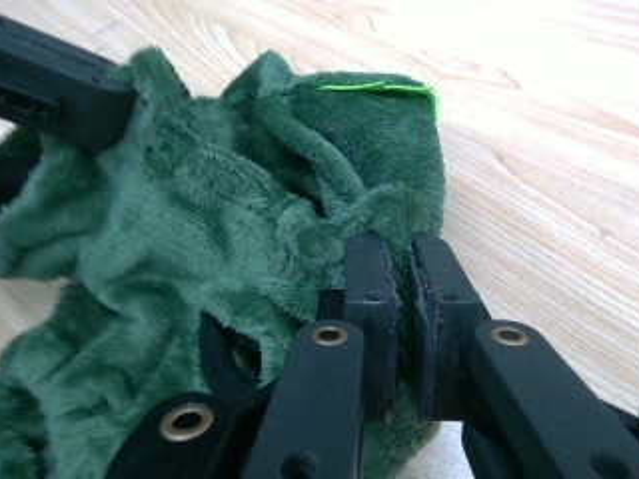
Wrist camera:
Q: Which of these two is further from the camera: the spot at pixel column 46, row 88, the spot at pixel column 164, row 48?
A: the spot at pixel column 164, row 48
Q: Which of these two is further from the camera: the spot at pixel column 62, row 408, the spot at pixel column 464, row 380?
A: the spot at pixel column 62, row 408
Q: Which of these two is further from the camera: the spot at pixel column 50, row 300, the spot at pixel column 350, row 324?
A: the spot at pixel column 50, row 300
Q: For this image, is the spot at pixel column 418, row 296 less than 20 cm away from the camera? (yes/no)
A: yes
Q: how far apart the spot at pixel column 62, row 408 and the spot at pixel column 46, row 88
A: about 9.6 cm
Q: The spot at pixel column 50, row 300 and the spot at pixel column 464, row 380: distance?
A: about 18.2 cm
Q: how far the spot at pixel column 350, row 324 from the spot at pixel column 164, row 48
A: about 27.4 cm
